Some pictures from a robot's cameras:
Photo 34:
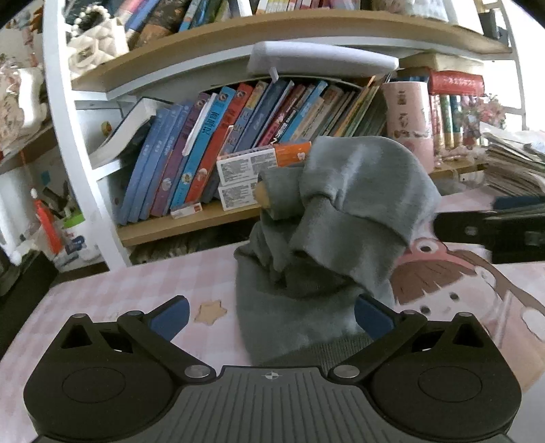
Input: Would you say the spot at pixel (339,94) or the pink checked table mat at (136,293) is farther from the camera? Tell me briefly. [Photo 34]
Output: The spot at pixel (339,94), by depth.
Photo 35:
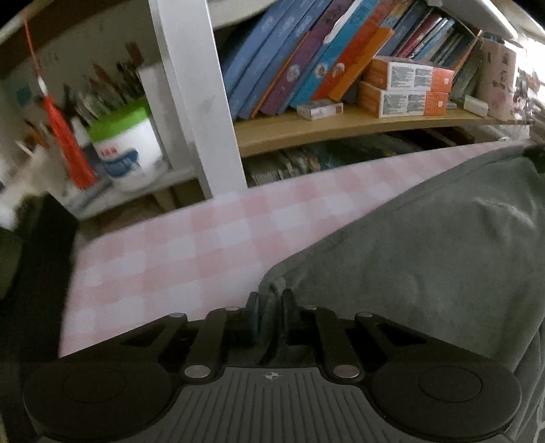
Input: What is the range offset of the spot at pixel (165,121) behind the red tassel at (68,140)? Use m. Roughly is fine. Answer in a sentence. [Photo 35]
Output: The spot at pixel (165,121) is farther by 0.07 m.
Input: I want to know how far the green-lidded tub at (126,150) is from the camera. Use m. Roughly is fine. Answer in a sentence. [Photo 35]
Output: The green-lidded tub at (126,150) sits about 0.25 m away.
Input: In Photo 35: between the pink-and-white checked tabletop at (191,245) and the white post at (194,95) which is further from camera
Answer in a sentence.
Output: I think the pink-and-white checked tabletop.
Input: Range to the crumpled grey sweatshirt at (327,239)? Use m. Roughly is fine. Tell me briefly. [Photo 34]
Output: Around 0.20 m.
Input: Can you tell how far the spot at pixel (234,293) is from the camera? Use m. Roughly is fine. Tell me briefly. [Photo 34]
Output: Approximately 0.27 m.
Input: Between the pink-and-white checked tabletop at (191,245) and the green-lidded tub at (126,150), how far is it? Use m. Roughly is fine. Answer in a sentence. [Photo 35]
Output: It comes to 0.15 m.
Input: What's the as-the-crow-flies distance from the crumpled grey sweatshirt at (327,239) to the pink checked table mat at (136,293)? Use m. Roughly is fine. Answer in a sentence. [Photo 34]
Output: It comes to 0.26 m.
